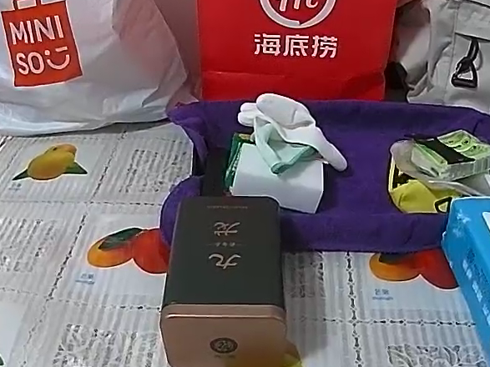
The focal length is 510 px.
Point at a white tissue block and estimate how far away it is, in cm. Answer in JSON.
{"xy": [282, 179], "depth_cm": 45.5}
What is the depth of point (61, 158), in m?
0.523
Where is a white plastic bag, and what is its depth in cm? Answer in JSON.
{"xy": [65, 8], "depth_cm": 43.5}
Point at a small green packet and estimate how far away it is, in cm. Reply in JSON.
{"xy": [453, 157], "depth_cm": 46.8}
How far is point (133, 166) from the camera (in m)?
0.524
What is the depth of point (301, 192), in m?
0.460
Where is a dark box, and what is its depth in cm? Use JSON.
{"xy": [225, 296], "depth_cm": 32.2}
